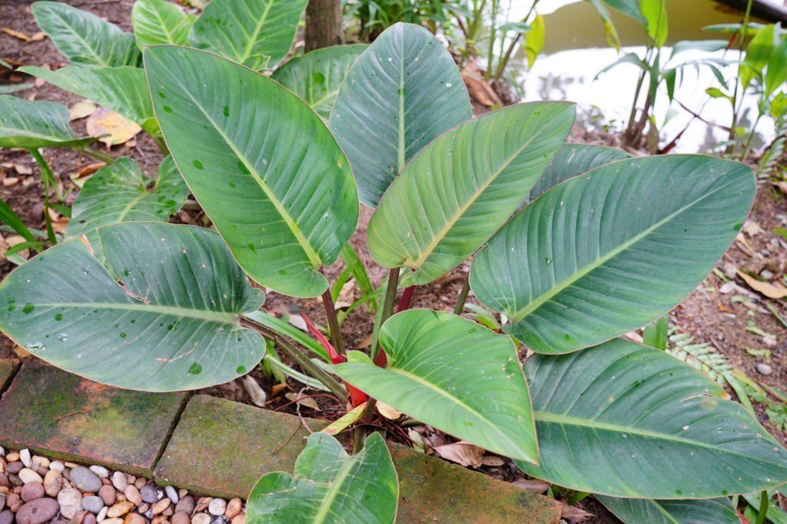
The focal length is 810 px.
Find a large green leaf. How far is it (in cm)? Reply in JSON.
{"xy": [612, 247], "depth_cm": 77.4}
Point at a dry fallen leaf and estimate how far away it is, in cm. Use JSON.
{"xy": [111, 127], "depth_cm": 125.1}
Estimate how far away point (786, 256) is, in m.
1.282
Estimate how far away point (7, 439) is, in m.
0.820
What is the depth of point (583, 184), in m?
0.786
